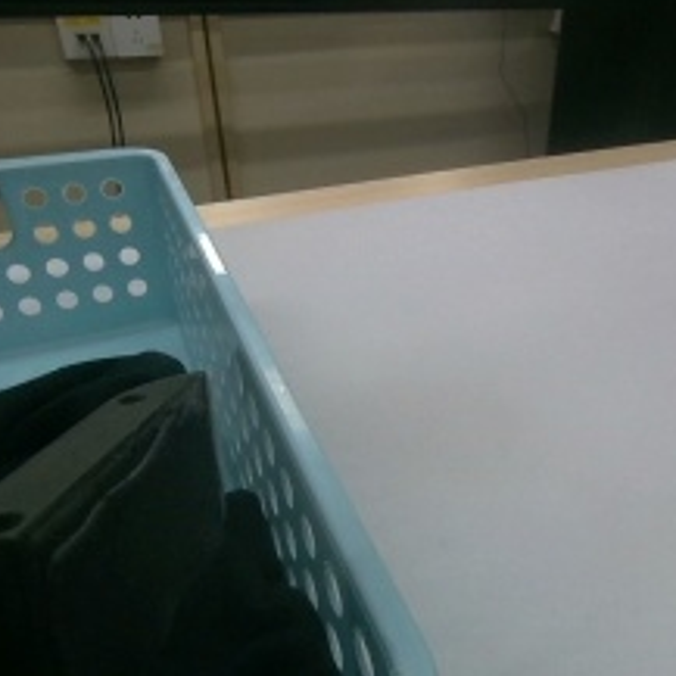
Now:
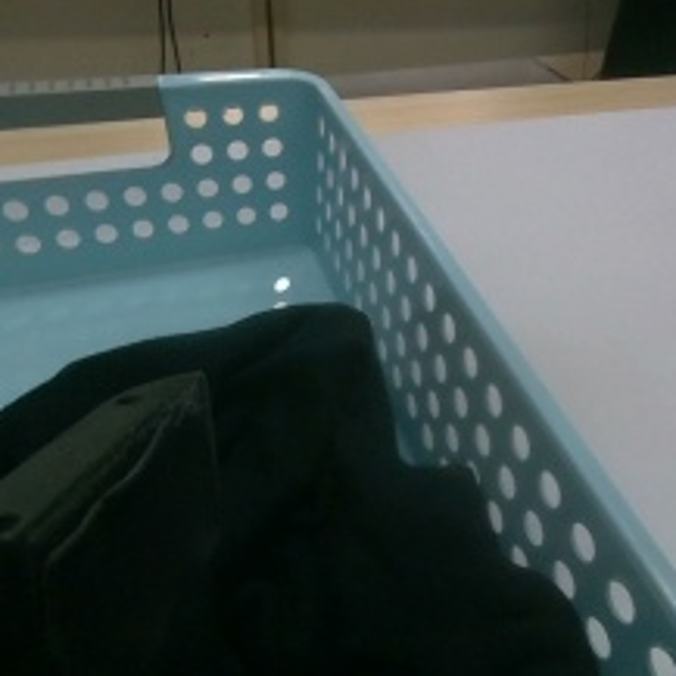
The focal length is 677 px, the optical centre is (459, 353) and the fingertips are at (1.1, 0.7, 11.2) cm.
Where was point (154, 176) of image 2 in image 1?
out of view
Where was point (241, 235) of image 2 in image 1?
[100, 313]
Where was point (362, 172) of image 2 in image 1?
[181, 228]
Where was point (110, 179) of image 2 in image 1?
out of view
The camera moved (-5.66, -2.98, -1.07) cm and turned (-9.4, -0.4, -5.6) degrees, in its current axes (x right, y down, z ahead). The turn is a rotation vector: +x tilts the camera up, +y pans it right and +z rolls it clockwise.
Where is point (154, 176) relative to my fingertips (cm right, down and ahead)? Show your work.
Same point in image 1: out of view, so can't triangulate
Estimated depth ~ 28.1 cm
Right of the camera ~ -12.8 cm
Down from the camera ~ -7.4 cm
Offset = (right, down, depth) - fingertips = (-12.8, -7.4, 28.1) - (1.1, 0.7, 11.2) = (-13.9, -8.1, 16.9) cm
Between the fingers? no
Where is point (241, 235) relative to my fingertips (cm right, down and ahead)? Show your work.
Same point in image 1: (100, 313)
Lens distortion: small
With the camera's turn undone = (100, 313) rotated by (9.4, 0.4, 5.6) degrees = (107, 164)
Parallax in x = 107 - 241 = -134 px
Pixels from centre = 107 - 459 = -352 px
Depth = (focal length * move right - pixels from centre * move ahead) / parallax = (677 * (-5.66) - (-352) * (-1.07)) / (-134) = (-3831.82 - 376.64) / (-134) = -4208.46 / (-134) = 31.4 cm
Right of the camera = (x - centre x) * depth / focal length = (241 - 459) * 31.4 / 677 = -10.1 cm
Down from the camera = (y - centre y) * depth / focal length = (235 - 353) * 31.4 / 677 = -5.5 cm
Offset = (right, down, depth) - fingertips = (-10.1, -5.5, 31.4) - (1.1, 0.7, 11.2) = (-11.2, -6.2, 20.2) cm
Between the fingers? no
